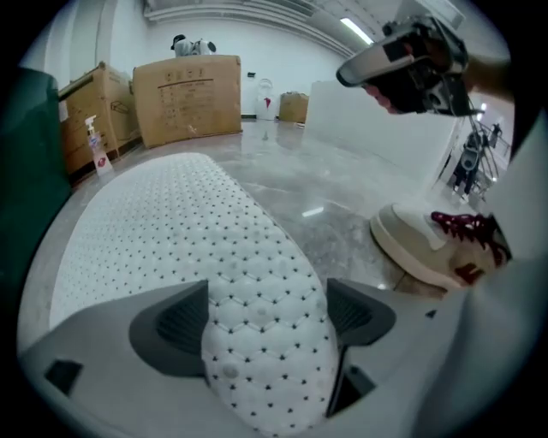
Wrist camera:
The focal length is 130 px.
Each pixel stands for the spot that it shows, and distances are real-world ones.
Going straight from point x=378, y=277 to point x=202, y=323 covers 176 millimetres.
Comparing point x=202, y=323 and point x=360, y=132, the smaller distance from the camera belongs to point x=202, y=323.
The z-distance from the camera to point x=298, y=174 is 275 millimetres.
The photo places point x=316, y=116 at a depth of 1118 millimetres.
